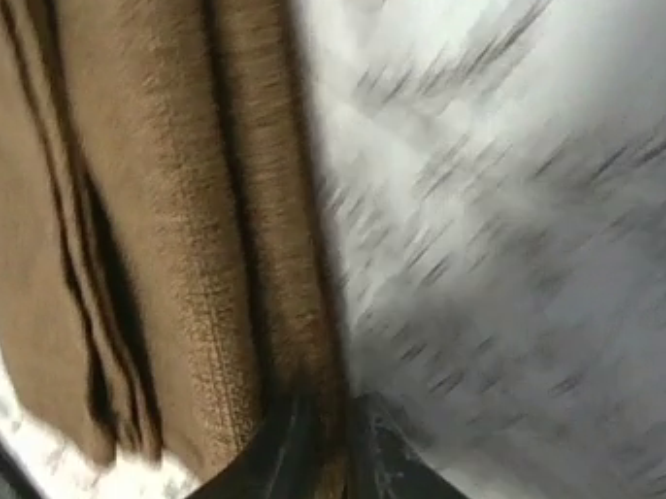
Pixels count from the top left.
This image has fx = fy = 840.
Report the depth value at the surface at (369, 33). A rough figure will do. 12 centimetres
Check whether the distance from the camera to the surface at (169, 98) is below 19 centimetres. Yes
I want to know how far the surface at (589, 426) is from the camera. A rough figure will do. 11 centimetres
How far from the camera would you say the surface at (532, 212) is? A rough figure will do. 11 centimetres
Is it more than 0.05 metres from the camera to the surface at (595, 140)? Yes
